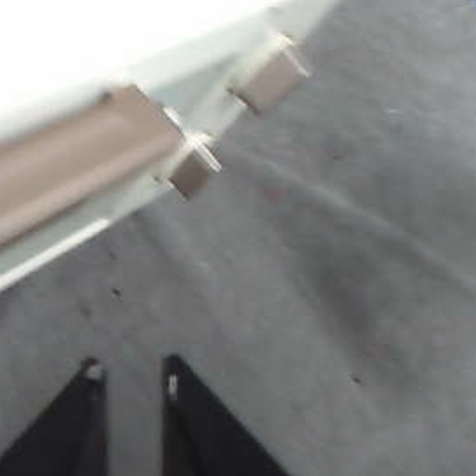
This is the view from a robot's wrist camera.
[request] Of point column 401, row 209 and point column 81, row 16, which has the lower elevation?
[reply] Point column 401, row 209.
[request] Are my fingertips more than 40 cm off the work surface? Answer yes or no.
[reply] No.
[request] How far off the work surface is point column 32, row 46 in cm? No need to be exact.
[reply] 20 cm.
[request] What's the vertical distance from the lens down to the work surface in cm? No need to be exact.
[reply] 35 cm.
